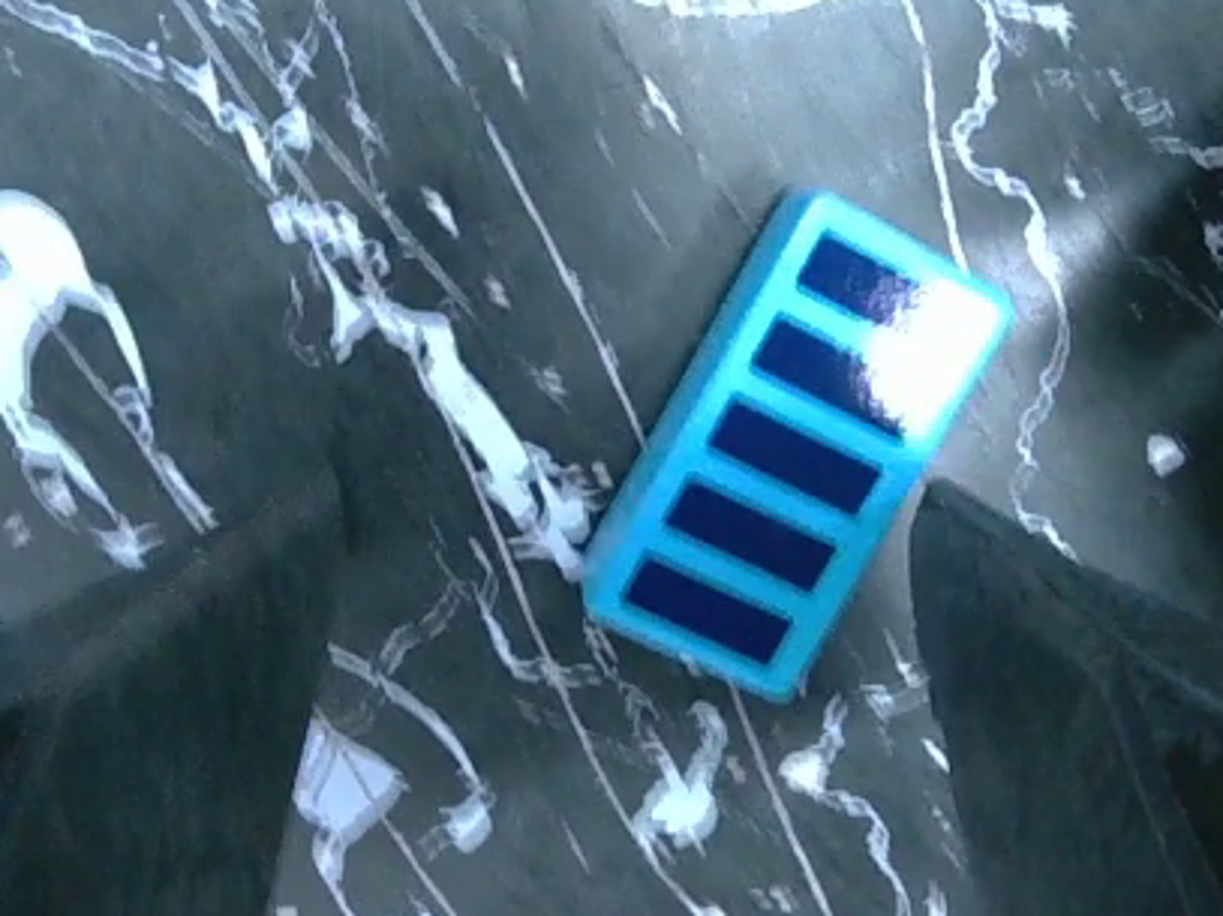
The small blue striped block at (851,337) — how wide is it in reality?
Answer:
0.032 metres
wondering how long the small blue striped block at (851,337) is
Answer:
0.060 metres
